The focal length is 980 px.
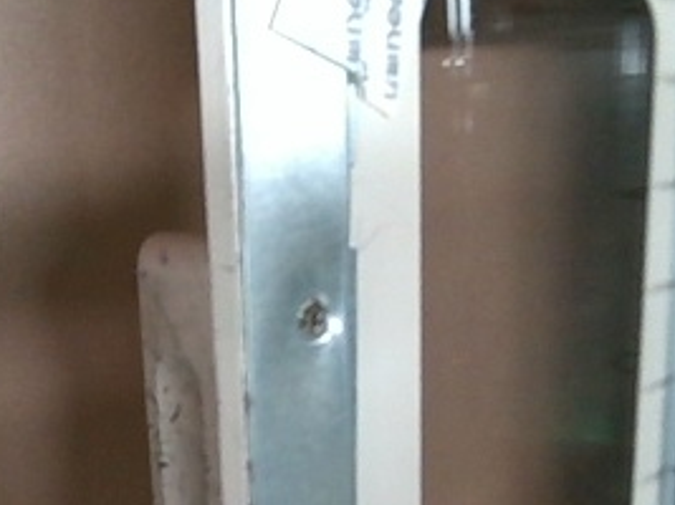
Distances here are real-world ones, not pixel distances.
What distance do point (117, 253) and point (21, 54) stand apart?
0.158 ft

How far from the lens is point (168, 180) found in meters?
0.229

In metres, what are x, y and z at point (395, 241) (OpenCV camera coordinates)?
(0.008, -0.001, 0.144)

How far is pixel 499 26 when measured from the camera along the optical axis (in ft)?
0.826

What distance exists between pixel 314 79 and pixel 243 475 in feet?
0.174

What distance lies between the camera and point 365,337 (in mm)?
140

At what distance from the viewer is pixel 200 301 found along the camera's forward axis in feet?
0.491

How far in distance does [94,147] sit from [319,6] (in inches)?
4.08

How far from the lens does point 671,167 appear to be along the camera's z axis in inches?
9.52

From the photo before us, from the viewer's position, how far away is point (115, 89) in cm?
22.1

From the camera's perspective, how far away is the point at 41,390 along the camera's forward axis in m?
0.219

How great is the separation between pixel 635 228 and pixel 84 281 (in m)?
0.134

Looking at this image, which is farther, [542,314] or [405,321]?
[542,314]

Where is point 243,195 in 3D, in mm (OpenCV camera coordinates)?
(-12, -7, 124)

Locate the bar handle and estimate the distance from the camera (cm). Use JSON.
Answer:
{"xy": [175, 491], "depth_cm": 16.2}

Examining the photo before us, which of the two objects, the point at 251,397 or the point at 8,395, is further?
the point at 8,395

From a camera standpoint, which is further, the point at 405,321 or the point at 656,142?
the point at 656,142

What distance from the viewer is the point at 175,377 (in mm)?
161
